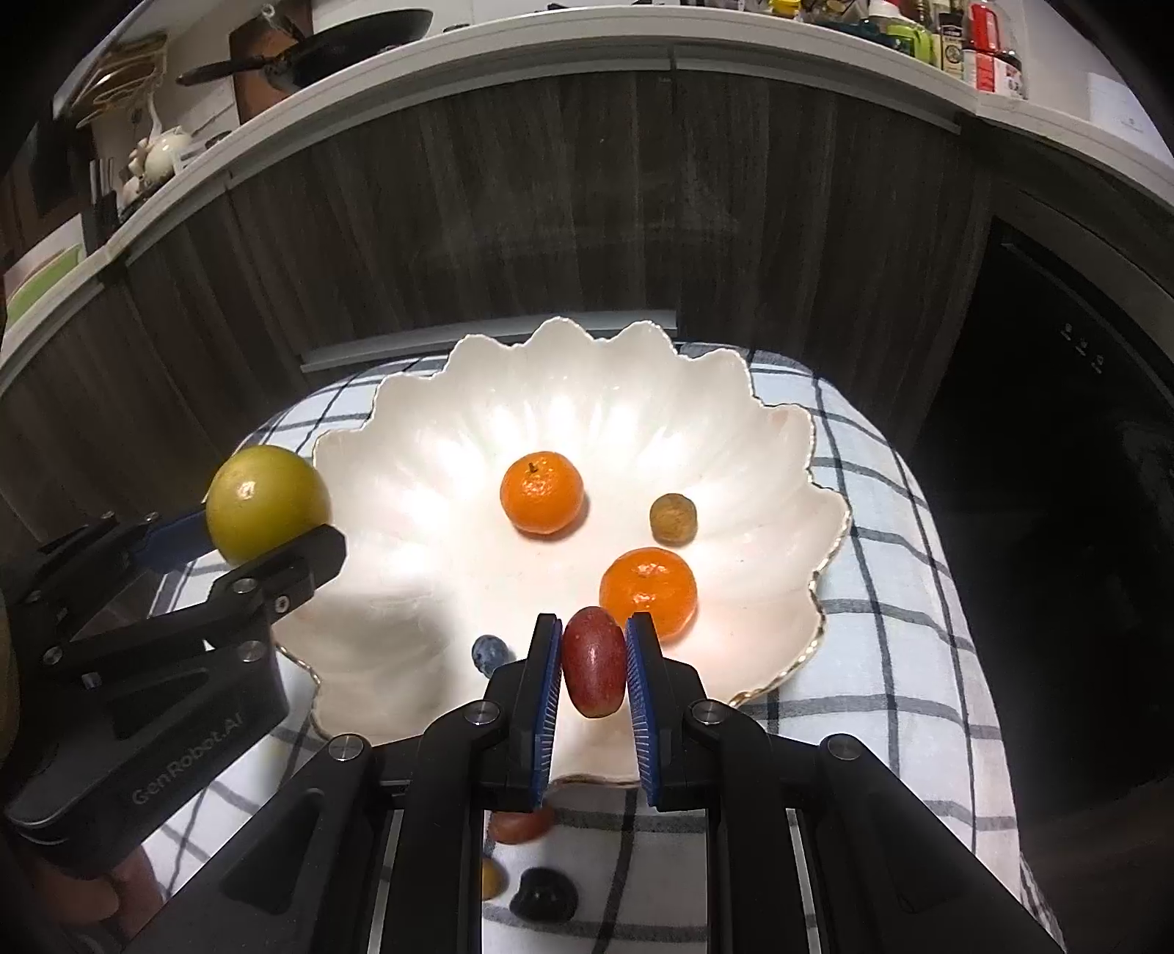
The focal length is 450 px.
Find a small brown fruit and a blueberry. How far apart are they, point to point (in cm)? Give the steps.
Small brown fruit: at (673, 519), depth ~ 23.4 cm
Blueberry: at (490, 654), depth ~ 19.6 cm
Difference in the image plane ~ 10.7 cm
Depth difference = 23.4 - 19.6 = 3.8 cm
Straight-line distance = sqrt(difference in the image plane**2 + depth difference**2) = sqrt(10.7**2 + 3.8**2) = 11.4 cm
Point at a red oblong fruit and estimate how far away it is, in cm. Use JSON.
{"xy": [592, 661], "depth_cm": 10.8}
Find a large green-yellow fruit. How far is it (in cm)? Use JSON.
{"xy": [266, 503], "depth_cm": 11.7}
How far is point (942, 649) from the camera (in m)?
0.19
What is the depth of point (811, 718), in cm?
17.7
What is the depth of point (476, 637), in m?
0.22
